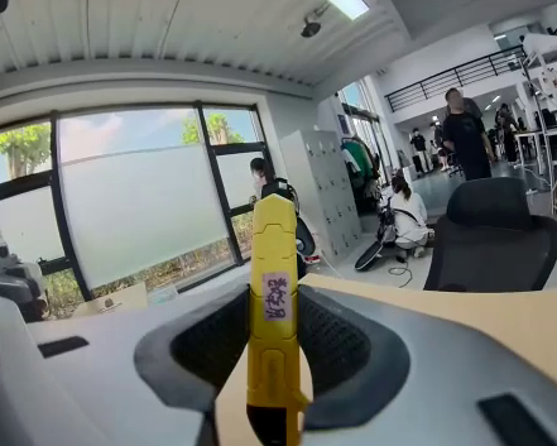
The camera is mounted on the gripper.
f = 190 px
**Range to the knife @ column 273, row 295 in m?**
0.11 meters

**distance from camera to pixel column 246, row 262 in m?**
2.54 meters

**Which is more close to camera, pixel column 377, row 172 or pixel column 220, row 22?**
pixel column 220, row 22

